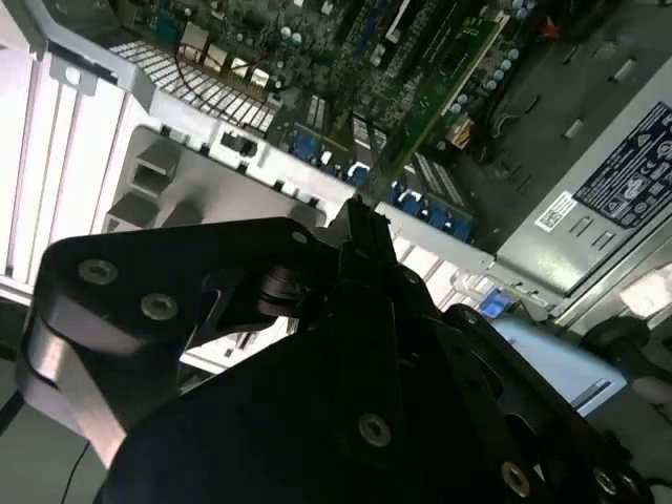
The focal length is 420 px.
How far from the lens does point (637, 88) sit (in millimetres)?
218

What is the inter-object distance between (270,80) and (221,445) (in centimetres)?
33.8

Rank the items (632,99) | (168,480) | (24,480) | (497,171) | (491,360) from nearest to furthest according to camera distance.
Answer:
(168,480)
(491,360)
(632,99)
(497,171)
(24,480)

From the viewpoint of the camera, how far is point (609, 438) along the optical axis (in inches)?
80.37

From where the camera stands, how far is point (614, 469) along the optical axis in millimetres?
85

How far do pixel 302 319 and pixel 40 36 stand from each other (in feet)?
0.719

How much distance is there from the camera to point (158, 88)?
0.214 m

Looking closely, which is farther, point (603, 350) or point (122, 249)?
point (603, 350)

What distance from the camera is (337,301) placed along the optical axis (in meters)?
0.092

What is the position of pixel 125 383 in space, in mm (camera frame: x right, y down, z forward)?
(-35, 23, 70)

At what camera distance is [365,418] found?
0.066 m

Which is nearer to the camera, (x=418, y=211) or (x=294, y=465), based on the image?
(x=294, y=465)

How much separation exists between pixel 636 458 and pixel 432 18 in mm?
2644

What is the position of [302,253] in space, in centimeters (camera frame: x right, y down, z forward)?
(-0.9, 0.1, 11.7)

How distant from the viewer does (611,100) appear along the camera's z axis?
9.14 inches

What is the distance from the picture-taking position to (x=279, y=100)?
34.1cm

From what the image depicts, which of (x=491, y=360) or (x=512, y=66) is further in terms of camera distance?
(x=512, y=66)

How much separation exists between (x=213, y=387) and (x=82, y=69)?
0.231 metres

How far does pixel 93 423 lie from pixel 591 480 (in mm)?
92

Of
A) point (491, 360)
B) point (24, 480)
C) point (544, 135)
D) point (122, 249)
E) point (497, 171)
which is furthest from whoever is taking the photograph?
point (24, 480)

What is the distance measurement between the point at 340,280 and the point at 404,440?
4.1cm

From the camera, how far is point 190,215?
0.430 meters

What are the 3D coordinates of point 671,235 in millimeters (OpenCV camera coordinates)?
(366, -14, 447)
